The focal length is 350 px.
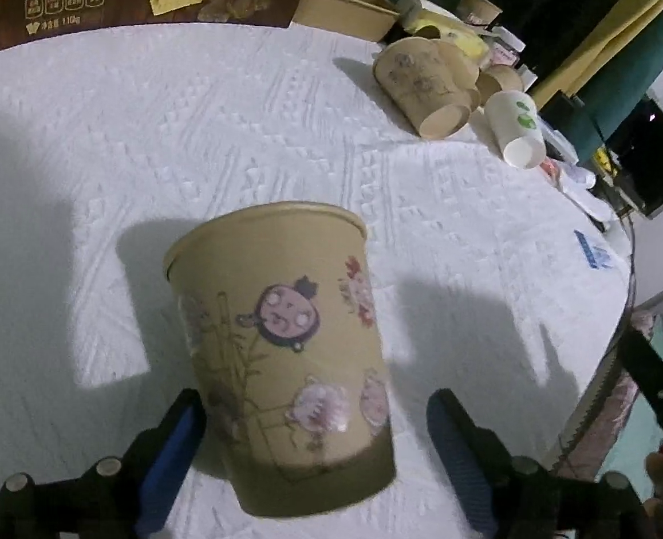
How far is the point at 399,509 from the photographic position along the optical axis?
133 mm

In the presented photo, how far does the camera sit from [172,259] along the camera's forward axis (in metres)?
0.102

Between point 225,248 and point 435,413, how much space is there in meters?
0.083

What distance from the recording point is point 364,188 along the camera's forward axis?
9.19 inches

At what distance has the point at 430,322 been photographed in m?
0.197

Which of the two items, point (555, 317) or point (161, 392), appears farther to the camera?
point (555, 317)

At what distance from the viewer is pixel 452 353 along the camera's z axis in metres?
0.192

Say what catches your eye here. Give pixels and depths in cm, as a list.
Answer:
- white tablecloth [32, 230]: 12.5 cm
- cup [284, 362]: 8.7 cm

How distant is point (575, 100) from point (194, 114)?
24.11 inches

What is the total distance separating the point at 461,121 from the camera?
29.7 cm

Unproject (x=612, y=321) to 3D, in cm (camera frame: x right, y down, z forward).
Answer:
(34.9, 5.3, 32.7)

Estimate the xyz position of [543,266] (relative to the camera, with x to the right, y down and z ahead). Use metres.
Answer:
(0.202, -0.007, 0.292)

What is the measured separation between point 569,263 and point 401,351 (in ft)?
0.905

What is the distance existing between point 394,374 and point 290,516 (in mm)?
102

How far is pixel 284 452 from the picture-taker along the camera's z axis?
0.267ft

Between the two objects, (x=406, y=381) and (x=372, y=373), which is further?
(x=406, y=381)

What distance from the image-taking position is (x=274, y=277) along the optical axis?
0.299 feet

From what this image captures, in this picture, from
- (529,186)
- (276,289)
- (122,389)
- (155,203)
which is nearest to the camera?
(276,289)
